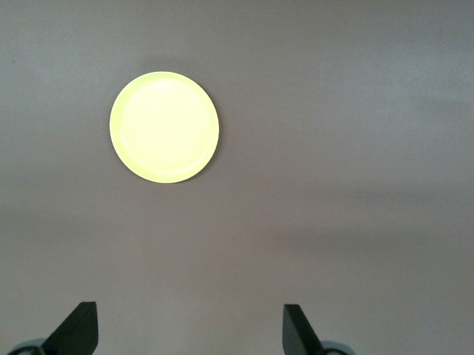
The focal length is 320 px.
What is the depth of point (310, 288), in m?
0.611
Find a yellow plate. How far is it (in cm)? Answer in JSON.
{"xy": [164, 126], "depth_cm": 54.4}
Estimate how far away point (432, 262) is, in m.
0.589
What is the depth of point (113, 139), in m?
0.540
